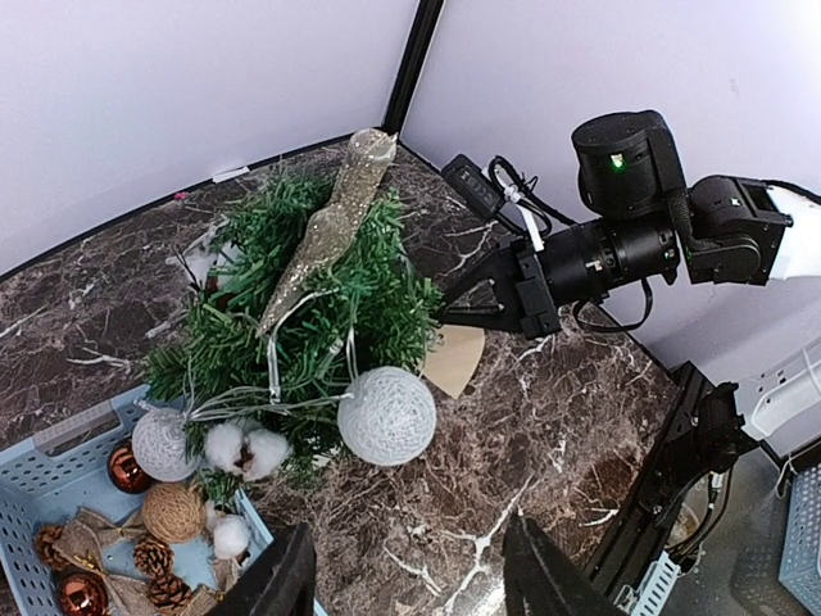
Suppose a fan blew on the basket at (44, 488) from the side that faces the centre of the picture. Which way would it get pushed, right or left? Left.
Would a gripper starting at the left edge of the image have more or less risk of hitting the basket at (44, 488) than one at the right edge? More.
